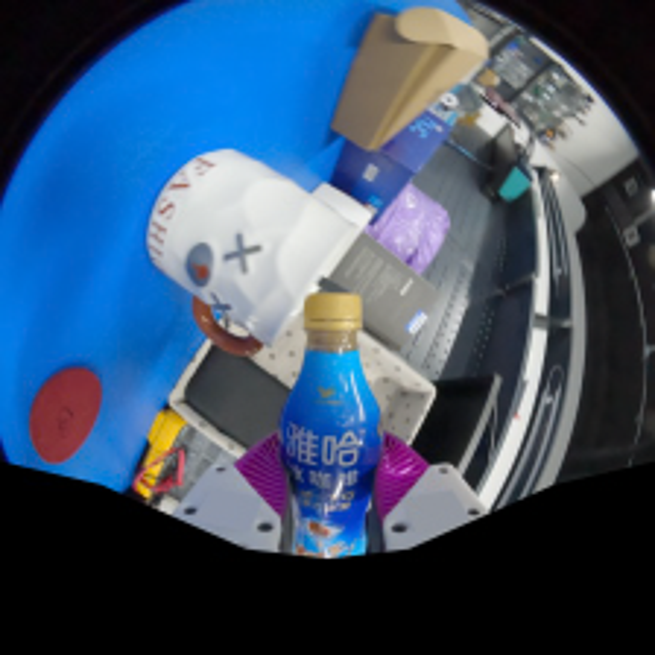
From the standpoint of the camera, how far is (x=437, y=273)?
0.778m

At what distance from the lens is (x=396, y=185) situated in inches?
12.17

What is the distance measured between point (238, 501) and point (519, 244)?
1.233m

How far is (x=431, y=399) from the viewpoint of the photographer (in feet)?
1.287

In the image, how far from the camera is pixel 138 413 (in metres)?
0.211

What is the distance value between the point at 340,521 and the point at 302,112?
266 millimetres

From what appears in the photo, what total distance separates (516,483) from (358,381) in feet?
3.058

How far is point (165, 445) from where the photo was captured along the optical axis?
267mm

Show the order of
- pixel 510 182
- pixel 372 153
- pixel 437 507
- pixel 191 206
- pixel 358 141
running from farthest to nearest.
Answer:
pixel 510 182
pixel 372 153
pixel 358 141
pixel 191 206
pixel 437 507

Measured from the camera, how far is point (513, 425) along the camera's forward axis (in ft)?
2.284

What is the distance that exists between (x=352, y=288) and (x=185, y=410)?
331mm

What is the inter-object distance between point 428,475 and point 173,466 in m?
0.421

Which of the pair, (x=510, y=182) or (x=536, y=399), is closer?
(x=536, y=399)

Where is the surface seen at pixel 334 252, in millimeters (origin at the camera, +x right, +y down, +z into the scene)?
(2, -29, 100)

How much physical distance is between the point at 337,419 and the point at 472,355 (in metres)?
0.819

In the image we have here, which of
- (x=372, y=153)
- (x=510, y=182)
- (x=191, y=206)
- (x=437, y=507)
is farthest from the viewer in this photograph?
(x=510, y=182)

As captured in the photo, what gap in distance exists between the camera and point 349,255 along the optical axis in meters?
0.426

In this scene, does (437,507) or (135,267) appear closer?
(437,507)

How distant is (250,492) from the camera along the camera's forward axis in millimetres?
76

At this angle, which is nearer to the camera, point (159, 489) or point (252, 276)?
point (252, 276)

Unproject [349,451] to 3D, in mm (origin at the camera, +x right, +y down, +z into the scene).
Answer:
(8, 52, 97)

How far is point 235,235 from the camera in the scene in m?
0.093

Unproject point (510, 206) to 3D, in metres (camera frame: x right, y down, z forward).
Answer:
(1.037, -0.687, 1.055)
